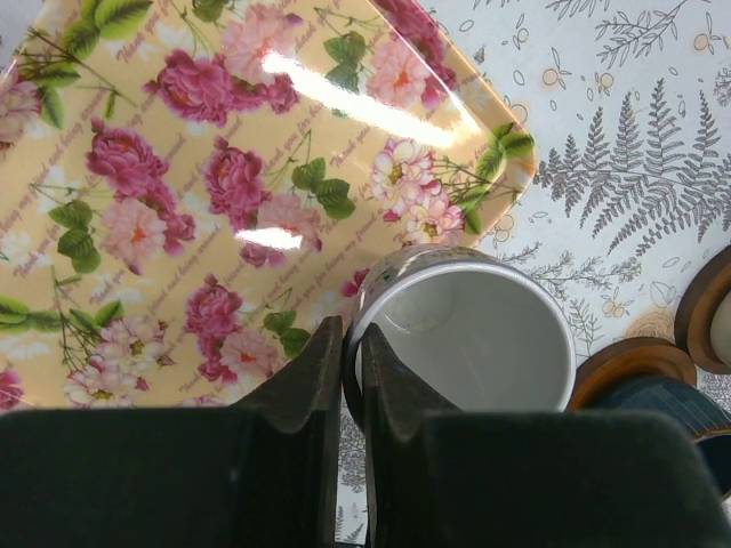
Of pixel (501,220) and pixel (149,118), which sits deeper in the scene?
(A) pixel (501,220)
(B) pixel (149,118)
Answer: A
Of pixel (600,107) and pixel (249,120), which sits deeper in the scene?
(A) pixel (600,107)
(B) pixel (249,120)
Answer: A
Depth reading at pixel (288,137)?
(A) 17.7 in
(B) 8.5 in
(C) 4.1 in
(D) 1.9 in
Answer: B
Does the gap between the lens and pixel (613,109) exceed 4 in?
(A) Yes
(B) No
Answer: A
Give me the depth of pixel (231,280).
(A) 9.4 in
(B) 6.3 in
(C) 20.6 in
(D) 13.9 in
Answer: A
